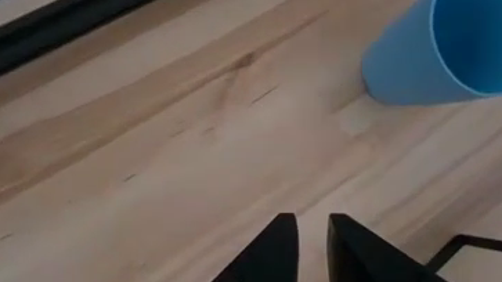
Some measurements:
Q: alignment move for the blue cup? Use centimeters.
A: right 11.5, up 2.0
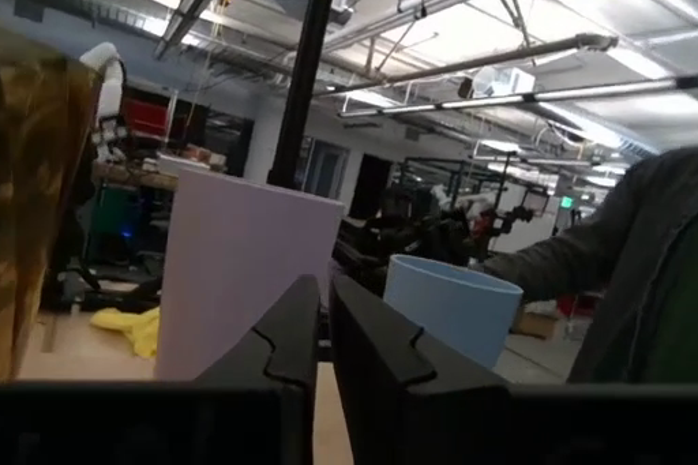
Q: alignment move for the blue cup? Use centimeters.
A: right 8.2, down 6.9
